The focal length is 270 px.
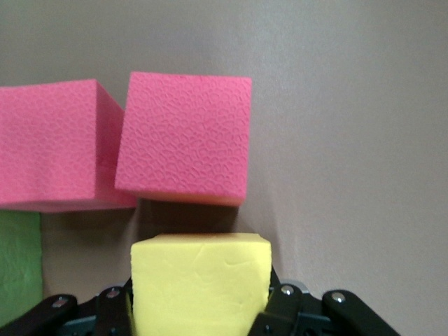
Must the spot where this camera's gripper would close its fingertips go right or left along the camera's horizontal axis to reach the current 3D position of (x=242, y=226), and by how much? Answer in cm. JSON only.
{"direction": "right", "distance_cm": 2.2}

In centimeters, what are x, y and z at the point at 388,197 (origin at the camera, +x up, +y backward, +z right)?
(-1.9, -18.0, 10.9)

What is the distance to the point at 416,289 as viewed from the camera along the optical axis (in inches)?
6.59

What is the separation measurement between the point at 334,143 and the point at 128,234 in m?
0.15

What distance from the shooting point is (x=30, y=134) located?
12.6cm

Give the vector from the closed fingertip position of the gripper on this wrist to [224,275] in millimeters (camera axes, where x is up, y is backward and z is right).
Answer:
(16, 53, 10)

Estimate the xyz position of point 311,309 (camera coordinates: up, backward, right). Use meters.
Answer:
(-0.054, -0.104, 0.033)

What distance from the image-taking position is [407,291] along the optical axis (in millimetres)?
167

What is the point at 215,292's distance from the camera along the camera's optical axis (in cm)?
11.0

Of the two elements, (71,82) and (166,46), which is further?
(166,46)

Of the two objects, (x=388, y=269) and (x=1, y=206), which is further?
(x=388, y=269)

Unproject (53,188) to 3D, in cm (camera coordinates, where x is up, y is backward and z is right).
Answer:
(-0.9, -12.1, -7.8)

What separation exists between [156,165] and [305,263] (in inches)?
4.46

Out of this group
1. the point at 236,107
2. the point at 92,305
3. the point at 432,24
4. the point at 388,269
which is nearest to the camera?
the point at 92,305

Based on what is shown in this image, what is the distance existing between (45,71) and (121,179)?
145 millimetres

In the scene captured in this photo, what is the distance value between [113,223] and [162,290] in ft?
0.28

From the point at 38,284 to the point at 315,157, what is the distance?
0.20 metres

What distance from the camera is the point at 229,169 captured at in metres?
0.12

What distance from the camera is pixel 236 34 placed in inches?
8.19

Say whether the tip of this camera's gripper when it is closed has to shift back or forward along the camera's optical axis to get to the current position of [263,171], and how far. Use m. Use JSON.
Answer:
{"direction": "forward", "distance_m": 0.021}

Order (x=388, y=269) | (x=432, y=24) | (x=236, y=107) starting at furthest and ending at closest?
(x=432, y=24) > (x=388, y=269) > (x=236, y=107)

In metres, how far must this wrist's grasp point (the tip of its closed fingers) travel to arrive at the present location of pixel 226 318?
0.06

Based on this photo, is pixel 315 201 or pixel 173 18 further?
pixel 173 18

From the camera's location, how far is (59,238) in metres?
0.18

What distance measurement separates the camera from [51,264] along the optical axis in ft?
0.57

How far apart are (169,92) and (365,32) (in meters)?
0.17

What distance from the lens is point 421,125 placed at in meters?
0.19
